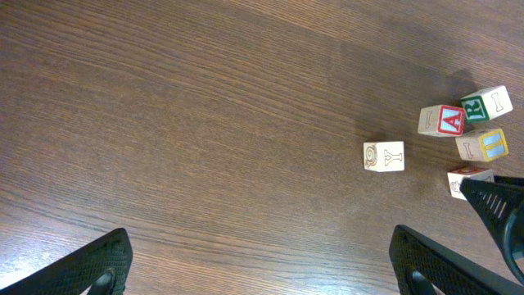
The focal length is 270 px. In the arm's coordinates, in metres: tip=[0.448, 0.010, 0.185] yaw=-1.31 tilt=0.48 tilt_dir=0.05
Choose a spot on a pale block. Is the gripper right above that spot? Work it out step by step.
Pale block: pixel (481, 144)
Going straight down, the gripper lands at: (242, 181)
Offset right in the image ≈ 0.257 m
Offset up in the image ≈ 0.042 m
Image right, in the arm's axes = (cos(yaw), sin(yaw)) = (cos(-1.31), sin(-1.31)) = (0.258, -0.966)
Image up, in the arm's axes = (-sin(yaw), cos(yaw)) = (0.966, 0.258)
Move = offset right * image right + offset up * image up = 0.257 * (0.258, -0.966) + 0.042 * (0.966, 0.258) = (0.107, -0.237) m
Target = tip + move = (0.448, 0.010) + (0.107, -0.237) = (0.555, -0.227) m
Distance to move = sqrt(0.107^2 + (-0.237)^2) = 0.260 m
Lined up (within 0.02 m)? 0.260 >= 0.02, so no
